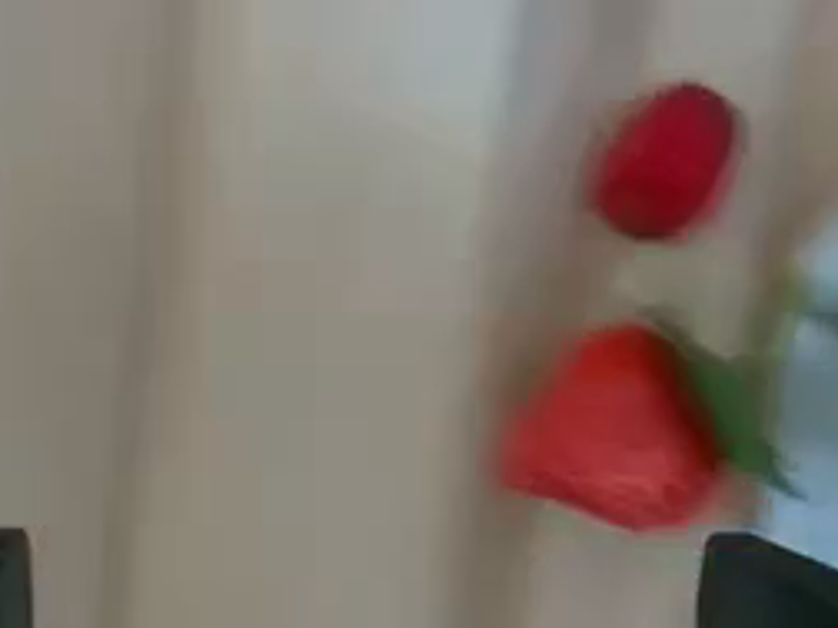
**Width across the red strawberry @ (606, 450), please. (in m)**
Probably around 0.029 m.

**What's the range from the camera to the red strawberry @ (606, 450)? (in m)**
That's 0.167 m.

